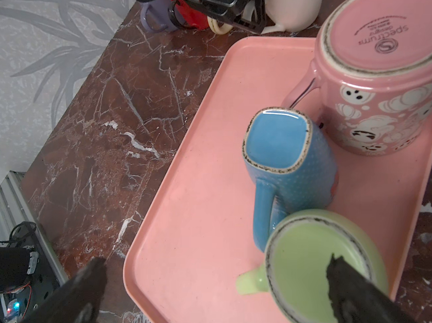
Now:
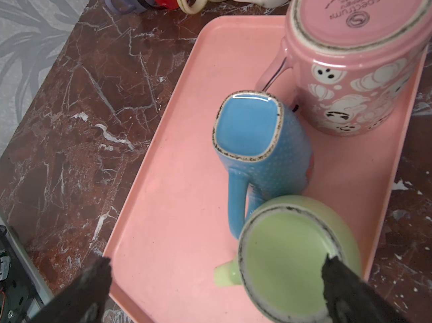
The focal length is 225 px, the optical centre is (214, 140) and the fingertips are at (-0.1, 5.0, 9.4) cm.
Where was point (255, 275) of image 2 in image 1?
[282, 282]
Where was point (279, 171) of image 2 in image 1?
[305, 184]
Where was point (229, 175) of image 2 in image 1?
[256, 186]
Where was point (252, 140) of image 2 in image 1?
[282, 153]
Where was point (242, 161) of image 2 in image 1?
[271, 173]
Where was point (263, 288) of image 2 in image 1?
[290, 295]
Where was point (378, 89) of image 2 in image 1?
[406, 111]
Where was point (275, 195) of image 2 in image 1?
[300, 208]
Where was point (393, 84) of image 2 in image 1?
[421, 107]
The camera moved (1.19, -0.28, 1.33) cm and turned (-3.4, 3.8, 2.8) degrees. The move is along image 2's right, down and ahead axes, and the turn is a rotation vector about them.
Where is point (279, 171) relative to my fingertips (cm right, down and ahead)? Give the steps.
Same point in image 1: (305, 184)
Lens distortion: small
With the camera's turn undone = (305, 184) rotated by (3.4, -3.8, -2.8) degrees = (289, 165)
Disparity in x = 289 - 279 = 10 px
Pixels from centre = 289 - 214 = 75 px
Depth = (focal length * move right - pixels from centre * move ahead) / disparity = (225 * 1.19 - 75 * 1.33) / 10 = (267.75 - 99.75) / 10 = 168 / 10 = 16.8 cm
Right of the camera = (x - centre x) * depth / focal length = (279 - 214) * 16.8 / 225 = 4.9 cm
Down from the camera = (y - centre y) * depth / focal length = (171 - 140) * 16.8 / 225 = 2.3 cm
Offset = (right, down, depth) - fingertips = (4.9, 2.3, 16.8) - (-0.1, 5.0, 9.4) = (5.0, -2.7, 7.4) cm
Would the fingertips close on that exact spot? no
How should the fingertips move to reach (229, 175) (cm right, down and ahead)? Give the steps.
Same point in image 1: (256, 186)
Lens distortion: small
With the camera's turn undone = (256, 186) rotated by (3.4, -3.8, -2.8) degrees = (242, 170)
Disparity in x = 242 - 229 = 13 px
Pixels from centre = 242 - 214 = 28 px
Depth = (focal length * move right - pixels from centre * move ahead) / disparity = (225 * 1.19 - 28 * 1.33) / 13 = (267.75 - 37.24) / 13 = 230.51 / 13 = 17.7 cm
Right of the camera ~ 1.2 cm
Down from the camera ~ 2.6 cm
Offset = (right, down, depth) - fingertips = (1.2, 2.6, 17.7) - (-0.1, 5.0, 9.4) = (1.3, -2.4, 8.3) cm
Would the fingertips close on that exact spot? no
